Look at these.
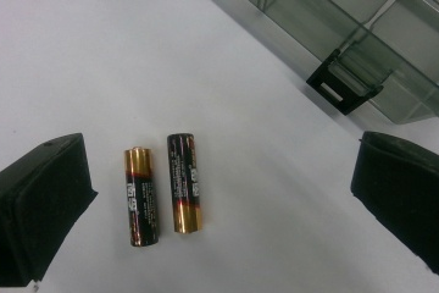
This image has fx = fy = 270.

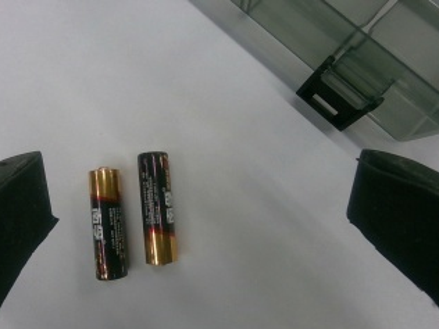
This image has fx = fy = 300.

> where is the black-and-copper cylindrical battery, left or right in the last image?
left
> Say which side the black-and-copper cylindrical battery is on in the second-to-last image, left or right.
left
